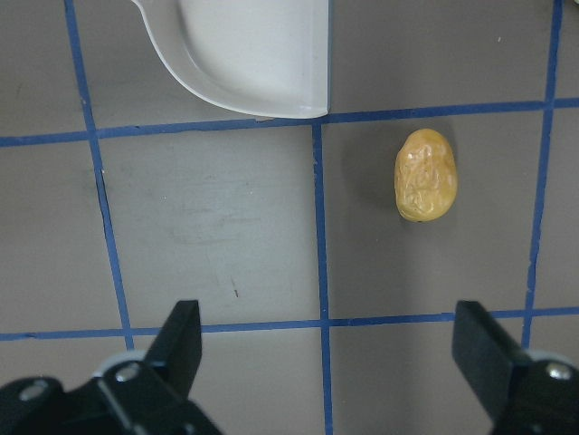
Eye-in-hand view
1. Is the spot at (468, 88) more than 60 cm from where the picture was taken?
No
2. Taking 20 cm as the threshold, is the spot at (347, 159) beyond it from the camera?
Yes
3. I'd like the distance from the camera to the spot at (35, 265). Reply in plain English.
It's about 44.9 cm away.
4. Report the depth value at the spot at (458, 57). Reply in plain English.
That's 42.3 cm.
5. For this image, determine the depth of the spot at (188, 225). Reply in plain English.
The depth is 44.8 cm.
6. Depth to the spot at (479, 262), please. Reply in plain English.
It's about 46.1 cm away.
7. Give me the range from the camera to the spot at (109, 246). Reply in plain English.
Depth: 44.9 cm.
